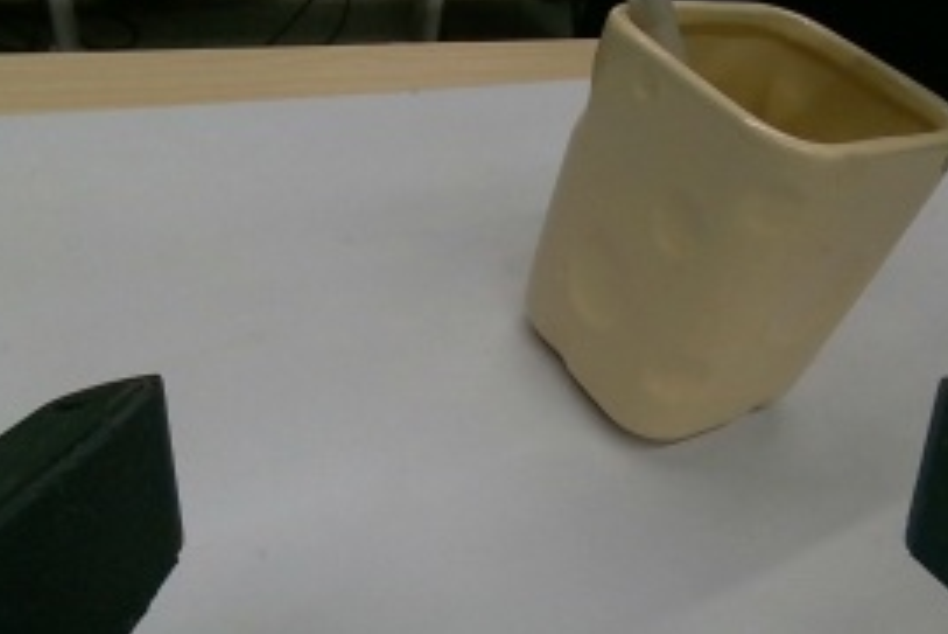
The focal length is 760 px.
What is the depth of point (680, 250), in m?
0.202
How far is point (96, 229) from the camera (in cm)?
27.0
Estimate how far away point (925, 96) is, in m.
0.210
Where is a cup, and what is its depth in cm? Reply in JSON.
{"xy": [764, 152], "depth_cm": 17.4}
